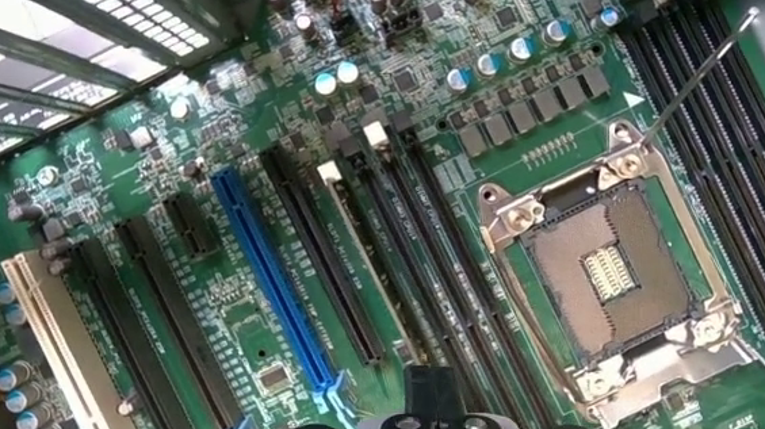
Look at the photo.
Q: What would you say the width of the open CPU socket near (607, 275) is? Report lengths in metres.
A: 0.078 metres
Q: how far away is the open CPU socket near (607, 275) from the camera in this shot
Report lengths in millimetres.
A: 206 millimetres
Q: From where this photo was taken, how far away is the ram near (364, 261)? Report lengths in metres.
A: 0.207 metres
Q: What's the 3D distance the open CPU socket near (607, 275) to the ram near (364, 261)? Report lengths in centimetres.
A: 9.4 centimetres
